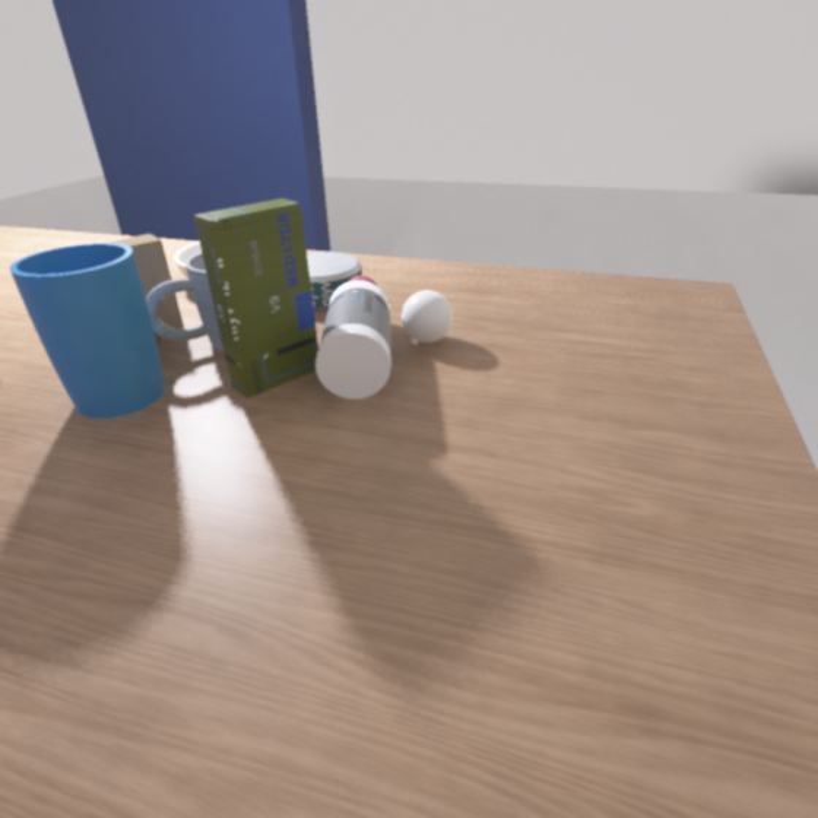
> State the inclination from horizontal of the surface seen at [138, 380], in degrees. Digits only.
85
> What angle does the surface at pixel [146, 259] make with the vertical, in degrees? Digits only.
0
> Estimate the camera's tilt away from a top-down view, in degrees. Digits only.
58
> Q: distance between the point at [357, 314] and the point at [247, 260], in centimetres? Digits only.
8.2
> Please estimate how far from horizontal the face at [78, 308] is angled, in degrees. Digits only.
89
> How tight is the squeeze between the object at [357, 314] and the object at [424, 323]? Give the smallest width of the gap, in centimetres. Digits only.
1.0
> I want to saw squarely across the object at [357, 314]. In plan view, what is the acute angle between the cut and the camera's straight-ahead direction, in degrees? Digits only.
88
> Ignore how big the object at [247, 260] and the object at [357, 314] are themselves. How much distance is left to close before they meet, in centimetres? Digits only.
0.4
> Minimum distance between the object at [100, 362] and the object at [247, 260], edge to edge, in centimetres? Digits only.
4.5
